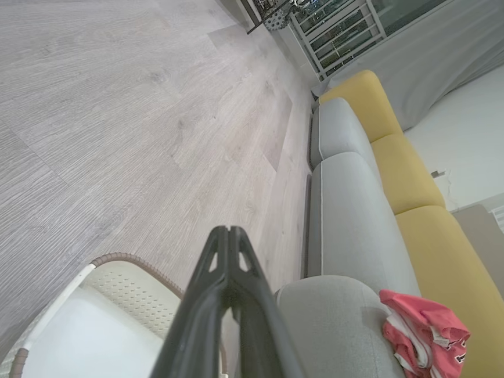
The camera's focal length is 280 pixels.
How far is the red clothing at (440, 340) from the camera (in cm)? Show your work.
Actual size ~ 14.3 cm
Endpoints: (398, 359), (466, 329)
Size in the image = sqrt((466 - 398)**2 + (359 - 329)**2) = 74 px
Distance from the camera = focal length * actual size / size in the image = 280 * 14.3 / 74 = 54.1 cm
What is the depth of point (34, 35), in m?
0.620
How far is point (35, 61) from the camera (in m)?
0.597
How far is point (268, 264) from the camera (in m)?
1.043
